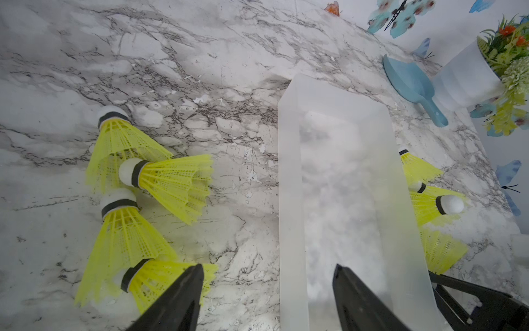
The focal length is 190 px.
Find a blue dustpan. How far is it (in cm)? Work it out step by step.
Pixel: (417, 80)
Opposite edges: (385, 54), (447, 123)
Size in pixels = sqrt((447 - 385)^2 + (123 - 54)^2) = 93 px
True size: about 21.3 cm
Depth = focal length * true size / size in pixels = 190 * 21.3 / 93 = 43.5 cm
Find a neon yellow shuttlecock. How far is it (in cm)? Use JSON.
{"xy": [122, 143], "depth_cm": 15.4}
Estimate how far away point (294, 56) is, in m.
0.339
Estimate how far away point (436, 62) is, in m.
0.572
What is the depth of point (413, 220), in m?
0.242
